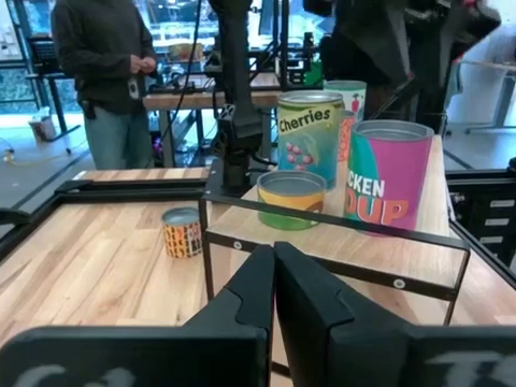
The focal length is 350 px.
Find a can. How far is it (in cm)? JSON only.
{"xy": [311, 108], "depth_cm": 33.4}
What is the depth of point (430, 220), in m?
0.313
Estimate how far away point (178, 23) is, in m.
3.529
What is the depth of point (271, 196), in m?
0.304
